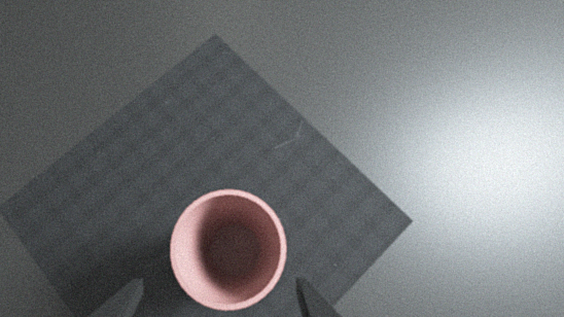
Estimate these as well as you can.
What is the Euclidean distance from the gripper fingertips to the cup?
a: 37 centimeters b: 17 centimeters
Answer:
b
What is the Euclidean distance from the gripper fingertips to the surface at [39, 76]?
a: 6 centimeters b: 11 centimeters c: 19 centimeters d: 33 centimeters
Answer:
d
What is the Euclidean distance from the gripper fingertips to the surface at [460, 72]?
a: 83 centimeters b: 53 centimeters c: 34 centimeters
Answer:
c
